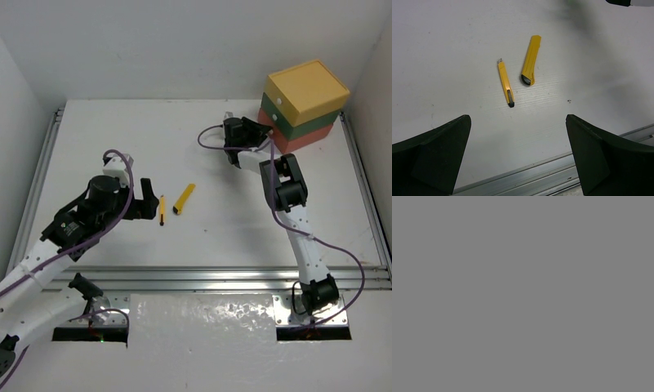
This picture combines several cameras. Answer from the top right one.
What's the distance to the aluminium rail near (527, 177) from the camera position? Answer in a sentence. From the look of it, the aluminium rail near (527, 177) is 13.3 inches from the camera.
Can you tell how far the surface at (561, 13) is from the camera? Answer in a sentence. The camera sees the surface at (561, 13) at a depth of 16.0 inches.
Guess how far the surface at (584, 160) is from the lens. Answer in a sentence. The z-distance from the camera to the surface at (584, 160) is 4.2 inches.
Roughly how far is the surface at (537, 163) from the aluminium rail near (527, 177) in the actual scene? Answer in a sentence. The estimated distance from the aluminium rail near (527, 177) to the surface at (537, 163) is 1.5 inches.
Is the separation between the surface at (461, 88) and the camera under 8 inches? No
Give an estimate of the distance between the surface at (487, 97) and the surface at (461, 88). Answer in a sentence. Between the surface at (487, 97) and the surface at (461, 88), the distance is 2.2 inches.
